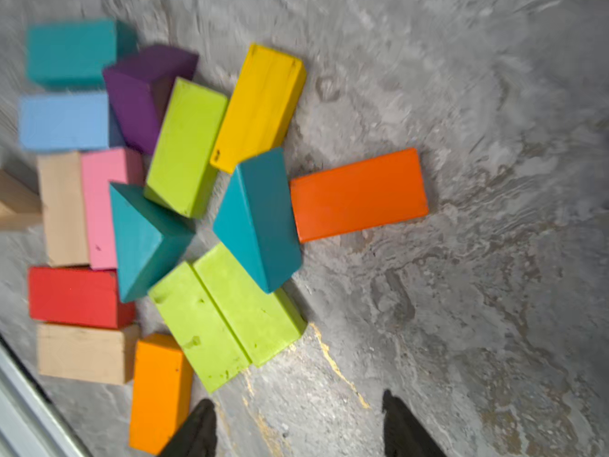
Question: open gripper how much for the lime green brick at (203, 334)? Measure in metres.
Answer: Roughly 0.027 m

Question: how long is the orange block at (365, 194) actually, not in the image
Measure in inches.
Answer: Roughly 2.4 in

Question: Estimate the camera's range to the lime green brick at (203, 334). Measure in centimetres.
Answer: Roughly 15.9 cm

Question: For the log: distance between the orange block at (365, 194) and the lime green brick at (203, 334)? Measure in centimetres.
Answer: Roughly 10.4 cm

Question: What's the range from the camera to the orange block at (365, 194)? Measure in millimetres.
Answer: Roughly 141 mm

